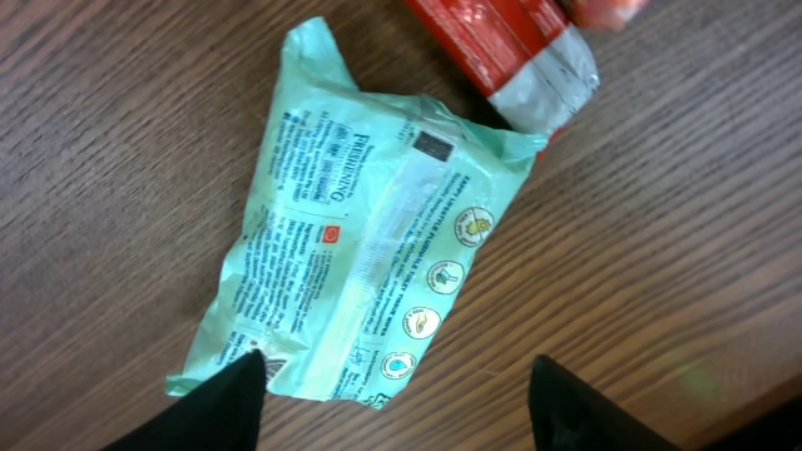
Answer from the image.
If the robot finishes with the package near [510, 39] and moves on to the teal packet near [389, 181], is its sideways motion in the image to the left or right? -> left
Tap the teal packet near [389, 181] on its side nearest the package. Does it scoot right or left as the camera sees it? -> left
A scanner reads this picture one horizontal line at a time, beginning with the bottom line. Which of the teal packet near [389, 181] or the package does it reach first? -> the teal packet
